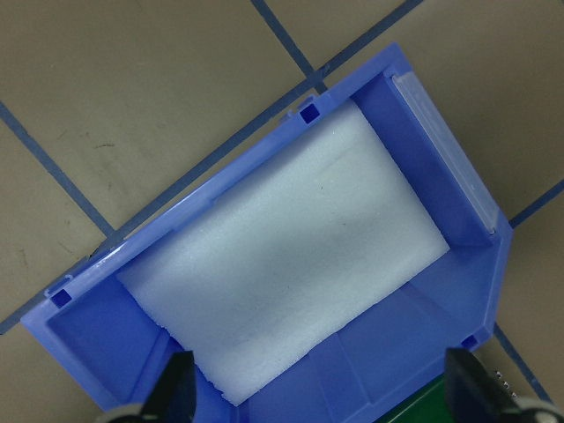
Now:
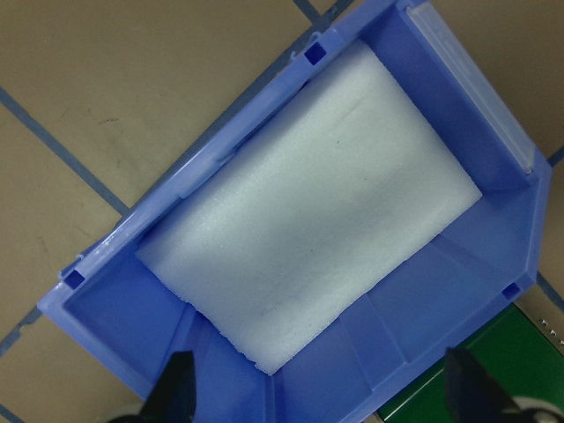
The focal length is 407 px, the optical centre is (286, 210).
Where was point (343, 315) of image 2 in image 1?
[312, 351]
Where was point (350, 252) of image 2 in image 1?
[324, 291]
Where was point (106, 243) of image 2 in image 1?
[97, 266]
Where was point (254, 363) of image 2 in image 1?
[221, 393]
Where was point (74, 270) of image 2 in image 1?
[62, 289]
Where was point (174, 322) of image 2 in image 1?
[148, 347]
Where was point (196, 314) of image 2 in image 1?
[169, 339]
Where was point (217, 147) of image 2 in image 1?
[212, 187]
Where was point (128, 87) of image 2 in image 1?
[128, 116]
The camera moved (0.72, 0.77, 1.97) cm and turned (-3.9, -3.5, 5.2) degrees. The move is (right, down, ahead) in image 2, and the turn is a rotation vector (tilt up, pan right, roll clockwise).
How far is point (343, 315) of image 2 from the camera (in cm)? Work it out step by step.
In image 1: (312, 351)
Lens distortion: small
Without the rotation = (312, 351) rotated by (3.9, 3.5, -5.2) degrees = (348, 318)
Shift in x = 348 - 343 = 5 px, too small to triangulate
Depth by eye ≈ 36.7 cm
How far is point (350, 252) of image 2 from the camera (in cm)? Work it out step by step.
In image 1: (324, 291)
Lens distortion: small
Without the rotation = (324, 291) rotated by (3.9, 3.5, -5.2) degrees = (355, 258)
Shift in y = 258 - 252 = 6 px, too small to triangulate
Depth by eye ≈ 35.9 cm
